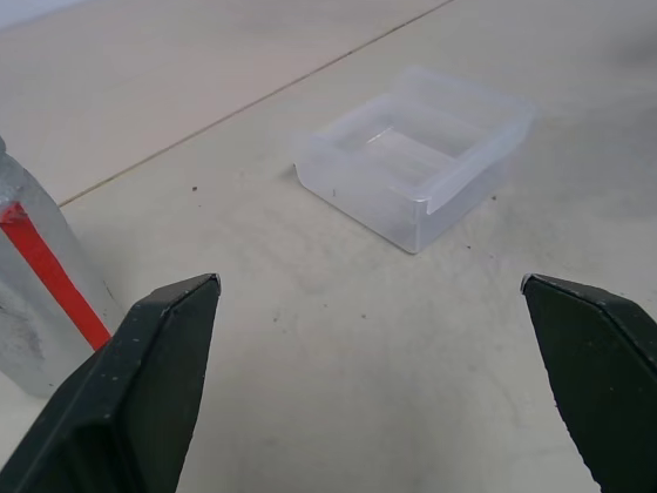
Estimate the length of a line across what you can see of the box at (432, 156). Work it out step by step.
Physical size ≈ 10.2 cm
Edge pixels: (356, 108), (491, 193)
Size in the image = √((491 - 356)² + (193 - 108)²) = 160 px
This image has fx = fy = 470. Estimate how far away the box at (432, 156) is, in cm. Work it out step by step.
Depth = focal length · physical size / size in the image = 470 · 10.2 / 160 = 30.0 cm
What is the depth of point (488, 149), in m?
0.24
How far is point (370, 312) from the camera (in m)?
0.22
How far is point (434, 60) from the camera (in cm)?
38.1
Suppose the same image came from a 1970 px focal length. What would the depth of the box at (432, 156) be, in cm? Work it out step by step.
Depth = focal length · physical size / size in the image = 1970 · 10.2 / 160 = 125.6 cm
